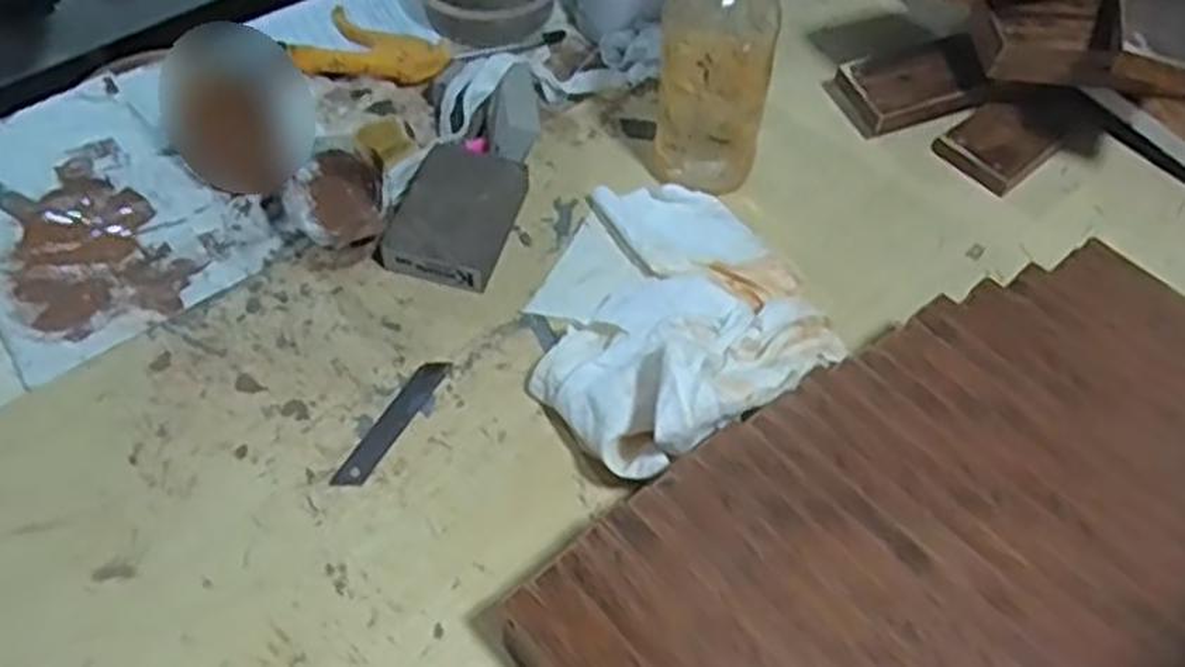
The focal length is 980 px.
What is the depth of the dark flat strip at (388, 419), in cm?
57.4
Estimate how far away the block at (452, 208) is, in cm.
66.0
